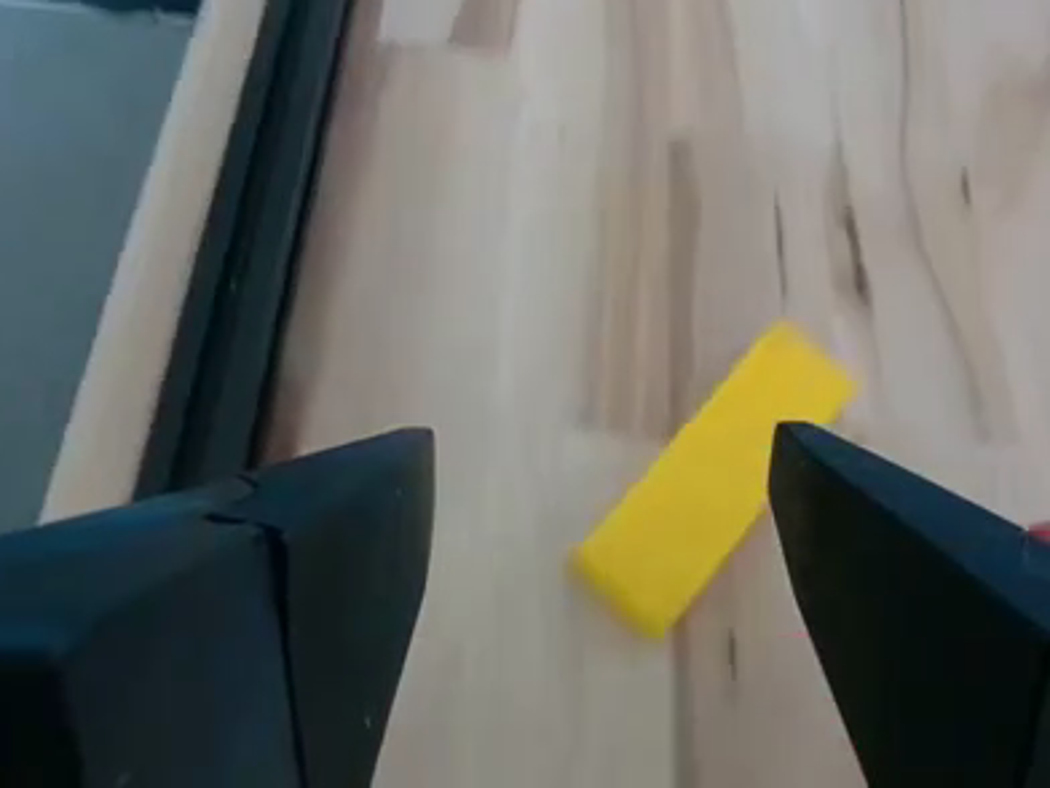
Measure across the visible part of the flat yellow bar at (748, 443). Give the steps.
Real span ≈ 7.6 cm
Opposite edges: (609, 606), (825, 354)
Span in the image = sqrt((825 - 609)^2 + (606 - 354)^2) = 332 px
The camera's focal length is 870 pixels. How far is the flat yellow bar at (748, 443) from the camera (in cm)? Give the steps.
Depth = focal length * real span / span in the image = 870 * 7.6 / 332 = 19.9 cm
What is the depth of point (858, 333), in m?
0.224
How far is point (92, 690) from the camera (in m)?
0.039
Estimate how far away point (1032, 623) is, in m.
0.060
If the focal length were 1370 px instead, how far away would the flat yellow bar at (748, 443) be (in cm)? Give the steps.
Depth = focal length * real span / span in the image = 1370 * 7.6 / 332 = 31.4 cm
